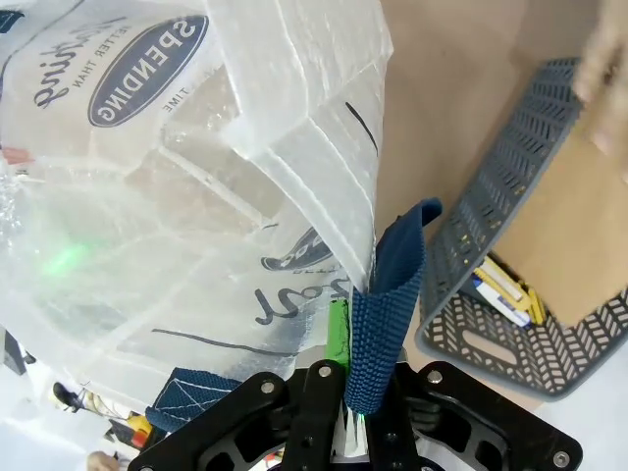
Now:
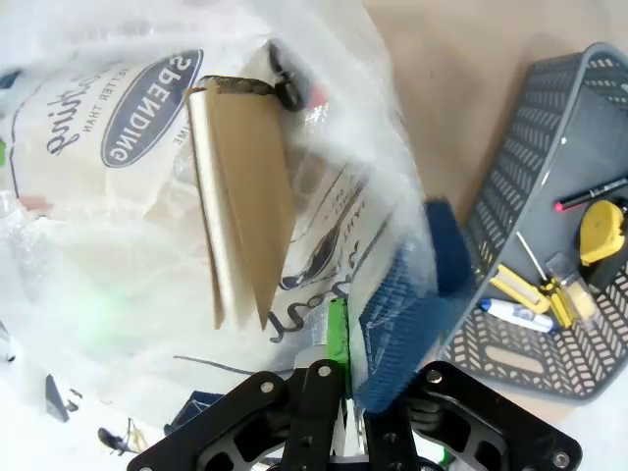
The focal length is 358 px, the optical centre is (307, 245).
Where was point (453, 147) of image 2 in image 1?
[455, 128]
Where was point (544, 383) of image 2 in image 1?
[516, 374]
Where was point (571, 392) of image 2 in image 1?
[542, 388]
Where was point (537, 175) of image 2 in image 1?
[540, 163]
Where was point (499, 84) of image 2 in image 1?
[508, 74]
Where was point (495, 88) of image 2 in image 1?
[503, 77]
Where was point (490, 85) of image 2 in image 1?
[499, 73]
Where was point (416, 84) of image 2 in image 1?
[426, 60]
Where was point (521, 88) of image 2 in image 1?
[529, 81]
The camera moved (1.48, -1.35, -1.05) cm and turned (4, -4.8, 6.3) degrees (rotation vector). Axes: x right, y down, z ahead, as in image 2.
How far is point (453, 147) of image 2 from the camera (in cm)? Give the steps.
Same point in image 1: (455, 128)
Lens distortion: too large to triangulate
Depth ≈ 33.2 cm
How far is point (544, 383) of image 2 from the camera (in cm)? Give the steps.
Same point in image 1: (516, 374)
Lens distortion: too large to triangulate
Depth ≈ 31.9 cm
